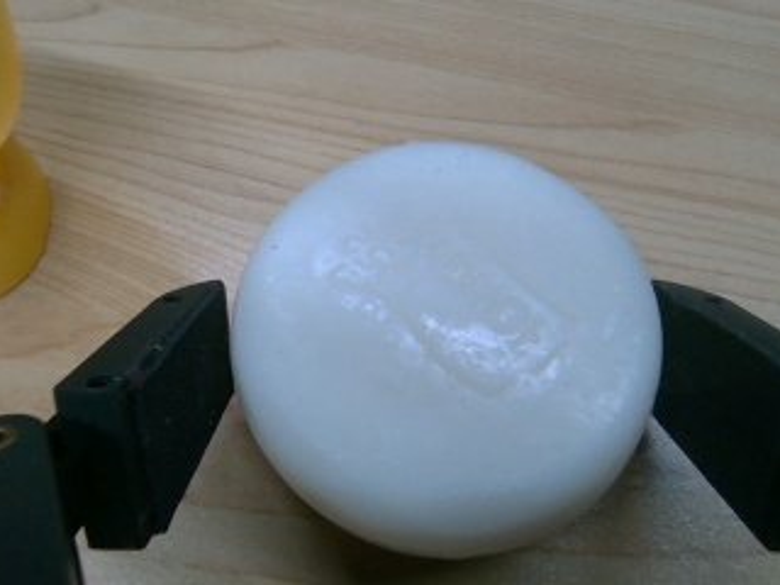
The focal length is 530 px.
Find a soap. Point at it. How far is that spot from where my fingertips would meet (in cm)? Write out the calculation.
Where the fingertips would meet: at (431, 323), depth ≈ 11.2 cm
Soap: at (449, 340), depth ≈ 6.6 cm
Forward = object depth − fingertip depth = 6.6 − 11.2 = -4.6 cm
Right of the fingertips ≈ -0.1 cm
Down from the fingertips ≈ -0.1 cm
Straight-line distance = √(forward² + right² + down²) = √((-4.6)² + (-0.1)² + (-0.1)²) = 4.6 cm
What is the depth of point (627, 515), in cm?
9.6
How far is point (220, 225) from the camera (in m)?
0.129
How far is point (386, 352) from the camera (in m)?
0.066
